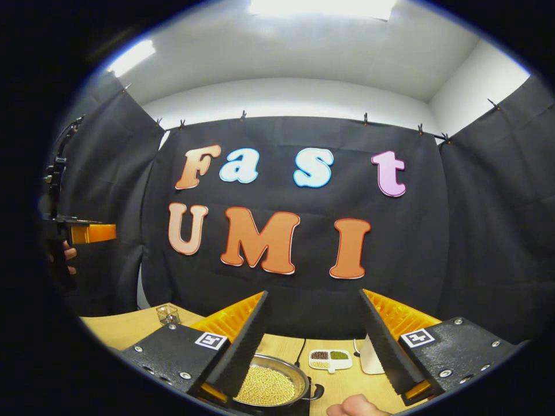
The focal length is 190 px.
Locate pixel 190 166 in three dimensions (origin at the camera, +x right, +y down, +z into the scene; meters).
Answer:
(-0.488, -0.253, 0.919)

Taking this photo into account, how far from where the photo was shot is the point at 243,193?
81.9cm

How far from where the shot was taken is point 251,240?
0.762 meters

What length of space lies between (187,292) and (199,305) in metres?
0.099

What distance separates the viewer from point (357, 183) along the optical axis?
2.417ft

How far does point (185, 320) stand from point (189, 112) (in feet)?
7.067

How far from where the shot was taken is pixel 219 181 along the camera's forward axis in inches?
33.91

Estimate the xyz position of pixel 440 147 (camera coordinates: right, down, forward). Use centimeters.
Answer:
(93.7, -43.3, 72.2)

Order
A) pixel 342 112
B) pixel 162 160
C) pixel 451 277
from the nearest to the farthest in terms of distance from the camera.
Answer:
pixel 451 277 < pixel 162 160 < pixel 342 112

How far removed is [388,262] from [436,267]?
0.281 m

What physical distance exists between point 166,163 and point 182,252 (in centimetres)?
61.2

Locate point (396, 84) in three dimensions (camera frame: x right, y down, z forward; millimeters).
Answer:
(1225, -1634, 1295)

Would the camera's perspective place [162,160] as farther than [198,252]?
Yes

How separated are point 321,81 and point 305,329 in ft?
7.969

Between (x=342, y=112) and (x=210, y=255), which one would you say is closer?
(x=210, y=255)

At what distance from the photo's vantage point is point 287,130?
88.3cm

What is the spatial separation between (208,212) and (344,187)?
62.3cm

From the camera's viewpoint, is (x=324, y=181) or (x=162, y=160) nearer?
(x=324, y=181)

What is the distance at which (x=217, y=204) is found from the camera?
83.4 centimetres

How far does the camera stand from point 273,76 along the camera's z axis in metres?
1.636

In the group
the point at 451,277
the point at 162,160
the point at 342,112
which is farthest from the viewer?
the point at 342,112

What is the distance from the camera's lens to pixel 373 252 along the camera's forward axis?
2.215 feet

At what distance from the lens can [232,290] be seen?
0.753 m
